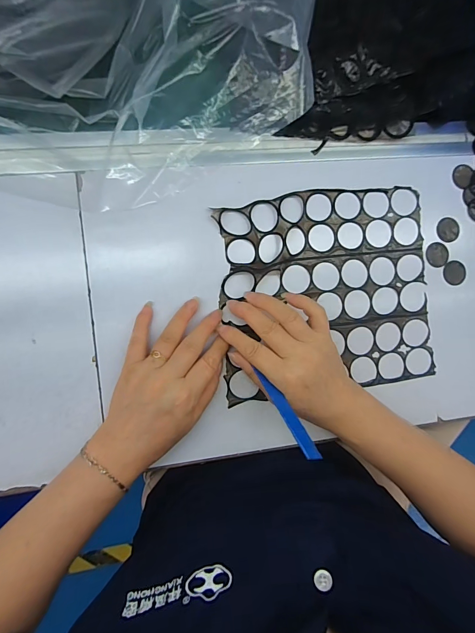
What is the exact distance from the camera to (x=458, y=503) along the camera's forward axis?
29.4 cm

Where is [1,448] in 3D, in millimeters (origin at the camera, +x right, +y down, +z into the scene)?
(-222, 124, 317)

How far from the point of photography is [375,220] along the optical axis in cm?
37.0

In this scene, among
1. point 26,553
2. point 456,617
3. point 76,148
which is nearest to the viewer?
point 456,617

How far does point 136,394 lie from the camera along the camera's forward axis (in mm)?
294

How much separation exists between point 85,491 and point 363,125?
44.8 centimetres

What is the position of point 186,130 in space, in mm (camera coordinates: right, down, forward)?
(-39, -143, 259)

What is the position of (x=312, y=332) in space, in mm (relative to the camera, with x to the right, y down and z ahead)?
(68, 15, 308)

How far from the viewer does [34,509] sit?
0.909 feet

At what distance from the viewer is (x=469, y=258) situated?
384mm

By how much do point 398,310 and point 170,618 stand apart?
13.13 inches

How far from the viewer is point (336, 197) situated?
1.196ft

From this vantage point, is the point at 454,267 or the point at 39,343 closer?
the point at 39,343

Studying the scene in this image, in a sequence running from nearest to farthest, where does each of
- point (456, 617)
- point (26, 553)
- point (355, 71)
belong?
point (456, 617) → point (26, 553) → point (355, 71)

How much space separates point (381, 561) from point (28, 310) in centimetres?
35.6

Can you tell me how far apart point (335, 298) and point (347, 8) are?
30.9 centimetres

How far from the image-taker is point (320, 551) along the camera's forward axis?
0.225m

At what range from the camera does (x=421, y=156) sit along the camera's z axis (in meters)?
0.376

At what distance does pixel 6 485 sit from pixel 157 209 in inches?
11.78

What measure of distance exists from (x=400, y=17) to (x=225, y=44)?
0.797 feet

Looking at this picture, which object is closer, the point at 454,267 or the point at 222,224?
the point at 222,224

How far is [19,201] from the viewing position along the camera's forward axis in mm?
326

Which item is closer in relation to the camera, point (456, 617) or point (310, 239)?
point (456, 617)
